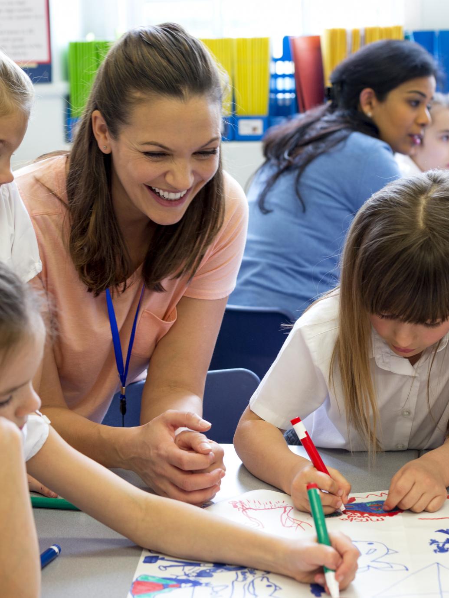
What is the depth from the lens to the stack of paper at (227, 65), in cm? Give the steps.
Opposite edges: (224, 38), (224, 116)
True span across the line of sight ≈ 30.4 cm
Span in pixels = 116 − 38 = 78 px
Focal length ≈ 810 px
Distance = focal length × true span / span in pixels = 810 × 30.4 / 78 = 315.7 cm
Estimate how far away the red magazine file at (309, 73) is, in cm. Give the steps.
Opposite edges: (304, 35), (312, 108)
True span across the line of sight ≈ 28.2 cm
Span in pixels = √((312 − 304)² + (108 − 35)²) = 73 px
Distance = focal length × true span / span in pixels = 810 × 28.2 / 73 = 312.9 cm
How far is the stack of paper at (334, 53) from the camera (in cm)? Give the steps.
Opposite edges: (327, 29), (328, 85)
True span across the line of sight ≈ 21.2 cm
Span in pixels = √((328 − 327)² + (85 − 29)²) = 56 px
Distance = focal length × true span / span in pixels = 810 × 21.2 / 56 = 306.6 cm
